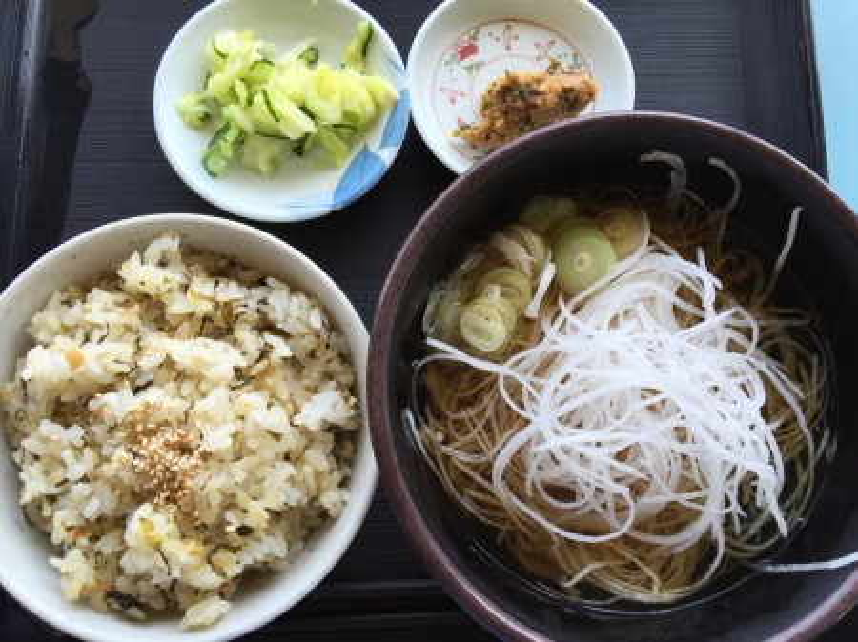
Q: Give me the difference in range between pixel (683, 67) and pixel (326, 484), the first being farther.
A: The gap is 9.1 cm.
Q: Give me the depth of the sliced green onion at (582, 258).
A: Roughly 50.1 cm from the viewpoint.
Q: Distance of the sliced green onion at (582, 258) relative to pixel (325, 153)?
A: It comes to 12.4 cm.
